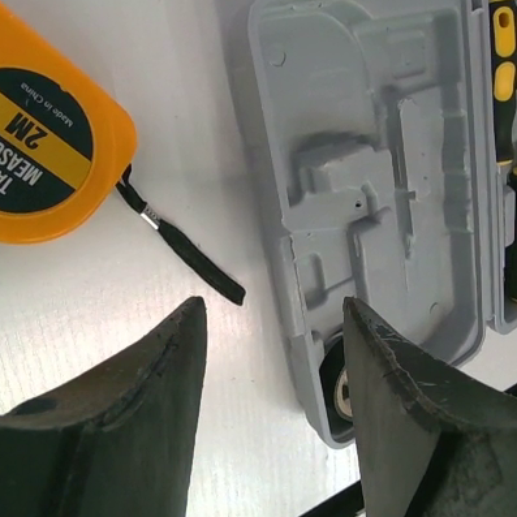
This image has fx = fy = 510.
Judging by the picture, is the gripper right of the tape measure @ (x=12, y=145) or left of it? right
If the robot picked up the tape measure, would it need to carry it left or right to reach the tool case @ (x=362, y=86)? right
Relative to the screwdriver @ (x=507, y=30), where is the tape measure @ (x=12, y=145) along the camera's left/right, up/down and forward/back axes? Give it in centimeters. left: 18.6, down: 7.6, back: 10.0
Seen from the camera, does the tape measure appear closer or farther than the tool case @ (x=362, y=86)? closer
